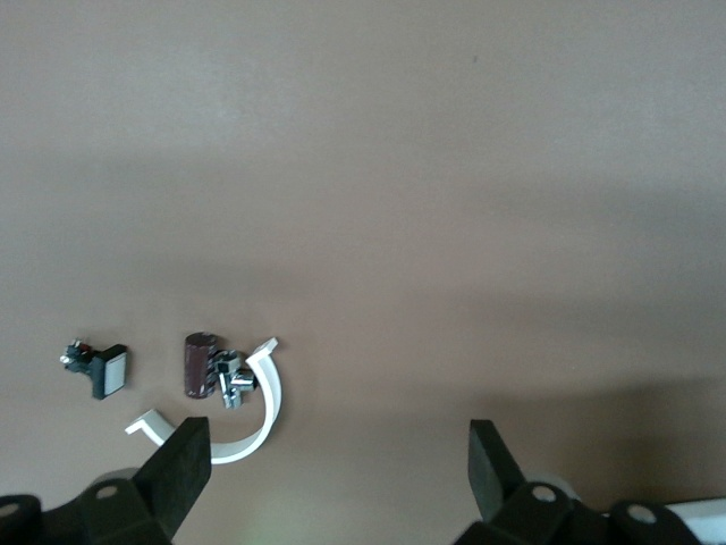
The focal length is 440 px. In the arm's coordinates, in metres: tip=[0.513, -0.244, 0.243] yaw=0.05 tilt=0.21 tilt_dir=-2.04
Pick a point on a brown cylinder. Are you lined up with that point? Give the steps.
Brown cylinder: at (200, 363)
Going straight down, the gripper lands at: (383, 272)
Offset right in the image ≈ -0.179 m
Offset up in the image ≈ -0.090 m
Image right, in the arm's axes = (cos(yaw), sin(yaw)) = (cos(0.05), sin(0.05)) = (0.999, 0.050)
Image up, in the arm's axes = (-sin(yaw), cos(yaw)) = (-0.050, 0.999)
Move = offset right × image right + offset up × image up = -0.179 × (0.999, 0.050) + (-0.090) × (-0.050, 0.999) = (-0.174, -0.099) m
New position = tip + move = (0.513, -0.244) + (-0.174, -0.099) = (0.339, -0.343) m
Length of the move = √((-0.174)² + (-0.099)²) = 0.200 m
Lined up (within 0.02 m)? 0.200 ≥ 0.02, so no
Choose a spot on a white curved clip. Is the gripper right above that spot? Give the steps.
White curved clip: at (270, 401)
Going straight down, the gripper lands at: (383, 272)
Offset right in the image ≈ -0.111 m
Offset up in the image ≈ -0.128 m
Image right, in the arm's axes = (cos(yaw), sin(yaw)) = (cos(0.05), sin(0.05)) = (0.999, 0.050)
Image up, in the arm's axes = (-sin(yaw), cos(yaw)) = (-0.050, 0.999)
Move = offset right × image right + offset up × image up = -0.111 × (0.999, 0.050) + (-0.128) × (-0.050, 0.999) = (-0.104, -0.133) m
New position = tip + move = (0.513, -0.244) + (-0.104, -0.133) = (0.409, -0.377) m
Length of the move = √((-0.104)² + (-0.133)²) = 0.169 m
Lined up (within 0.02 m)? 0.169 ≥ 0.02, so no
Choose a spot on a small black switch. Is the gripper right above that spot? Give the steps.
Small black switch: at (104, 371)
Going straight down, the gripper lands at: (383, 272)
Offset right in the image ≈ -0.281 m
Offset up in the image ≈ -0.102 m
Image right, in the arm's axes = (cos(yaw), sin(yaw)) = (cos(0.05), sin(0.05)) = (0.999, 0.050)
Image up, in the arm's axes = (-sin(yaw), cos(yaw)) = (-0.050, 0.999)
Move = offset right × image right + offset up × image up = -0.281 × (0.999, 0.050) + (-0.102) × (-0.050, 0.999) = (-0.276, -0.116) m
New position = tip + move = (0.513, -0.244) + (-0.276, -0.116) = (0.237, -0.360) m
Length of the move = √((-0.276)² + (-0.116)²) = 0.299 m
Lined up (within 0.02 m)? 0.299 ≥ 0.02, so no
